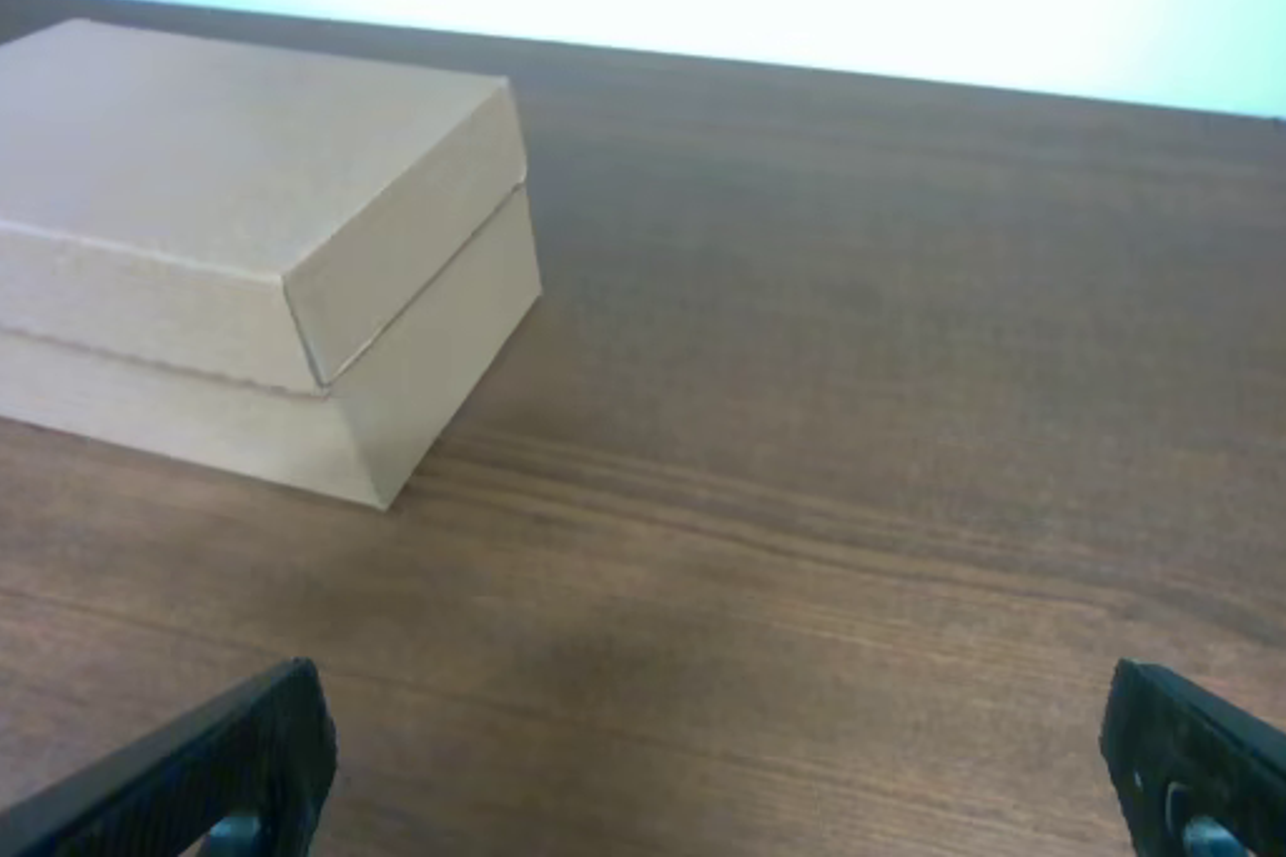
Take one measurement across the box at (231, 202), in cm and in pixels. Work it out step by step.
Physical span: about 15.9 cm
Opposite edges: (196, 462), (253, 47)
Apparent span = sqrt((253 - 196)^2 + (462 - 47)^2) = 419 px
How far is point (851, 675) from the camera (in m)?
0.245
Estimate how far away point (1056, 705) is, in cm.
24.0
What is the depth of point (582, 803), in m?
0.216
